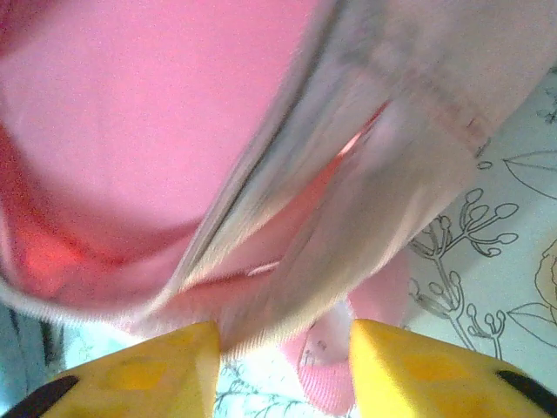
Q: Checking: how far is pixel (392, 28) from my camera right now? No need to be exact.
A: Close to 11 cm.
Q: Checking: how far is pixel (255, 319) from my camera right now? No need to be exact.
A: Close to 10 cm.
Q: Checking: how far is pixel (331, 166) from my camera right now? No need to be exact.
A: Close to 13 cm.
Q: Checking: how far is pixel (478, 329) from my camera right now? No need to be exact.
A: Close to 11 cm.
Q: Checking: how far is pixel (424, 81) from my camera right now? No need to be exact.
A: Close to 11 cm.
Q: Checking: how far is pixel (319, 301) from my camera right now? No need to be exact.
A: Close to 10 cm.
